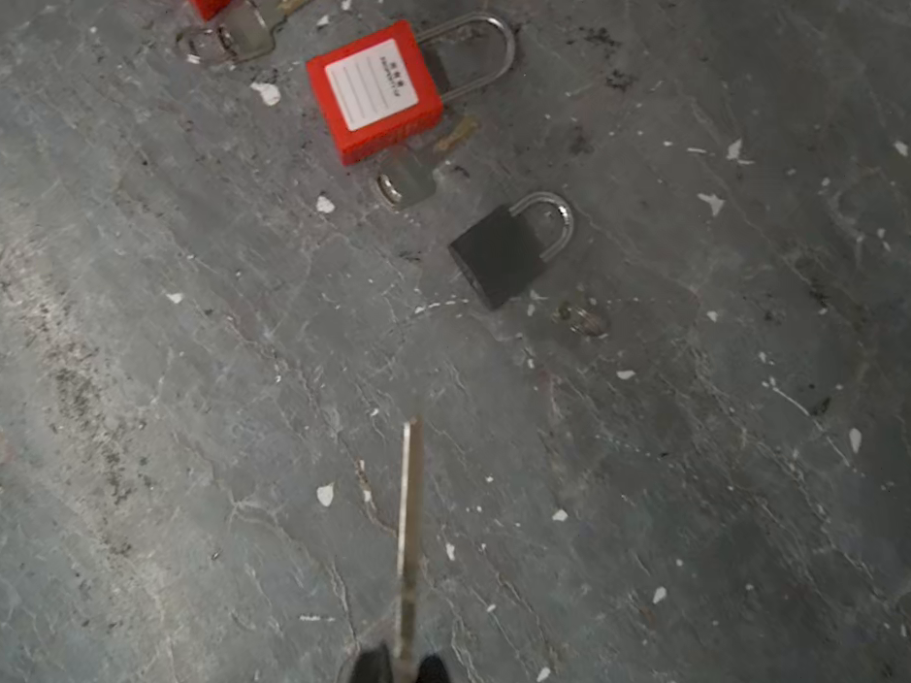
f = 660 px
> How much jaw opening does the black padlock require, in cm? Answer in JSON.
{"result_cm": 3.2}
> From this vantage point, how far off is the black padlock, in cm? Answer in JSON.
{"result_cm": 27.3}
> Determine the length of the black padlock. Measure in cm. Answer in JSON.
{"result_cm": 5.6}
